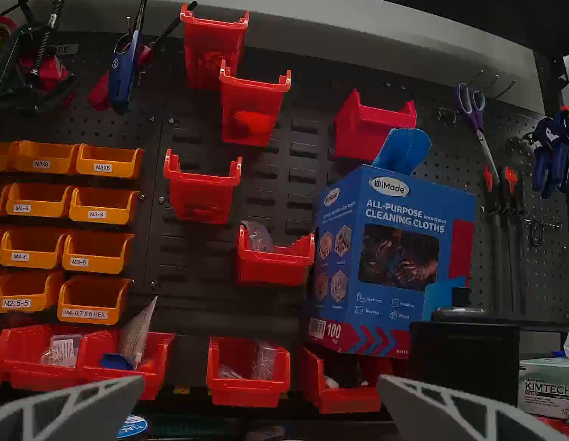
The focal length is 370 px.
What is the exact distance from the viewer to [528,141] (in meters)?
0.85

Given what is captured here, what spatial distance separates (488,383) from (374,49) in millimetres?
922

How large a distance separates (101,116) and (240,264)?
409mm

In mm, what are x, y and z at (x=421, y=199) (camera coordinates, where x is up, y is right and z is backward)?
(30, 180, -489)

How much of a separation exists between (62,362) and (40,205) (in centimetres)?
24.3

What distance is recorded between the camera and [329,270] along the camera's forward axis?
1.662 ft

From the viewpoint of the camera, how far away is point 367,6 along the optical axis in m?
0.97

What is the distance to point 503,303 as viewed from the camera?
71.4 cm

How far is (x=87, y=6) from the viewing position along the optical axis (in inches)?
32.78

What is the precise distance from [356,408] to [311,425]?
221 mm

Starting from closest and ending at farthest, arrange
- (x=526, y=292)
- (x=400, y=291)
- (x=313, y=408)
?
1. (x=400, y=291)
2. (x=313, y=408)
3. (x=526, y=292)

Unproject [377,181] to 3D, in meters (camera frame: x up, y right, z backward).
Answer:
(0.051, 0.118, -0.475)

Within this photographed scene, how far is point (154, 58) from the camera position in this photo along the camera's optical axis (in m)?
0.71

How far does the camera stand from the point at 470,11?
0.82 meters

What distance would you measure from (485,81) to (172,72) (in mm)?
799

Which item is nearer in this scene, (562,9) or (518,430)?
(518,430)

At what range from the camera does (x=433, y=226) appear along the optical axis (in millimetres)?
488

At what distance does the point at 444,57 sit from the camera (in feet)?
3.20

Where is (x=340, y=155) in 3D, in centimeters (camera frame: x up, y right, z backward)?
(12.2, 10.5, -69.9)

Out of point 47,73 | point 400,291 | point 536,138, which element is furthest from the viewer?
point 536,138

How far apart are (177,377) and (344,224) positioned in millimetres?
361

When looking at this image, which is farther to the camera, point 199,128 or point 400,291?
point 199,128

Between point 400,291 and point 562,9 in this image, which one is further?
point 562,9
